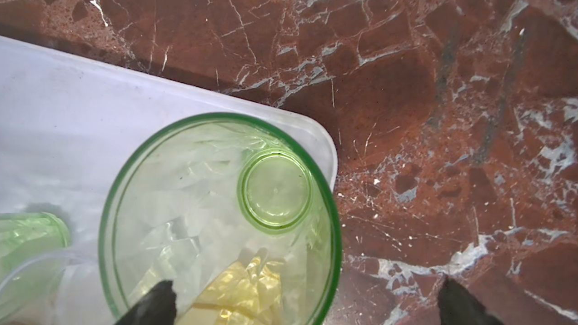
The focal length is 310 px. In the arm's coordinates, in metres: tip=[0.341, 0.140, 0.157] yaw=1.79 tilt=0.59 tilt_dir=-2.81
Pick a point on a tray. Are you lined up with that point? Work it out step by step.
Tray: at (28, 115)
Spot straight below the gripper: (308, 284)
Offset right in the image ≈ -0.246 m
Offset up in the image ≈ 0.072 m
Image right, in the arm's axes = (cos(yaw), sin(yaw)) = (cos(1.79), sin(1.79)) = (-0.217, 0.976)
Image up, in the arm's axes = (-sin(yaw), cos(yaw)) = (-0.976, -0.217)
Move = offset right × image right + offset up × image up = -0.246 × (-0.217, 0.976) + 0.072 × (-0.976, -0.217) = (-0.017, -0.256) m
New position = tip + move = (0.341, 0.140) + (-0.017, -0.256) = (0.324, -0.116) m
Length of the move = √((-0.017)² + (-0.256)²) = 0.257 m
Lined up (within 0.02 m)? 0.257 ≥ 0.02, so no
